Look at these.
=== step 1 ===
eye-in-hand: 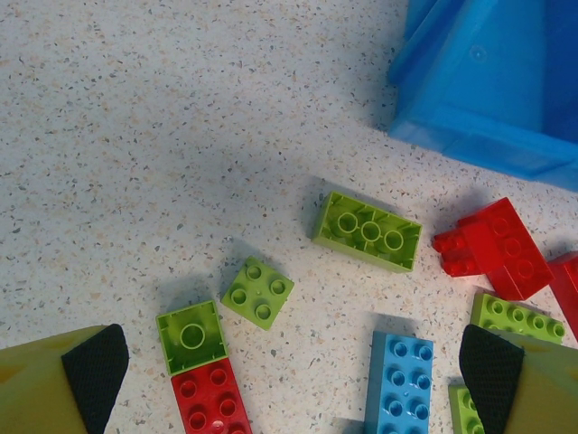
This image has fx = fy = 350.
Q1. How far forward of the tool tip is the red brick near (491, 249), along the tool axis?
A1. 123 mm.

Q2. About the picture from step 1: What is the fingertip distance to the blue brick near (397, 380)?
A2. 140 mm.

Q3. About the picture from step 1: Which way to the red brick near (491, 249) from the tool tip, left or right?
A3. Right.

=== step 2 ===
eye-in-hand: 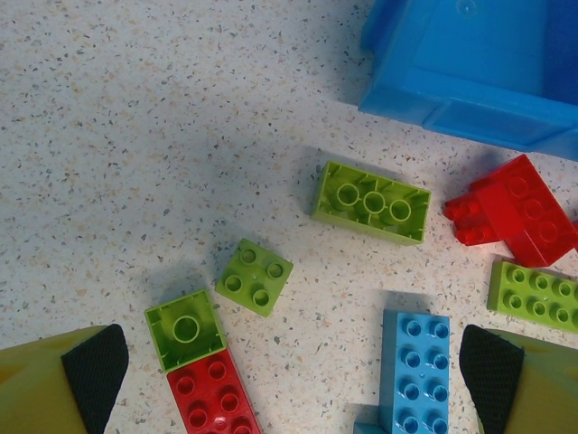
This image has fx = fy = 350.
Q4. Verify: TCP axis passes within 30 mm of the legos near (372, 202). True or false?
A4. False.

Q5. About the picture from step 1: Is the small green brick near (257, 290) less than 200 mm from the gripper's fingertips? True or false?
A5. True.

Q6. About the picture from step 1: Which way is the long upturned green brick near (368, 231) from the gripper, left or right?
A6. Right.

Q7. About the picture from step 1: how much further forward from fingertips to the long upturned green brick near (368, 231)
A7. 132 mm.

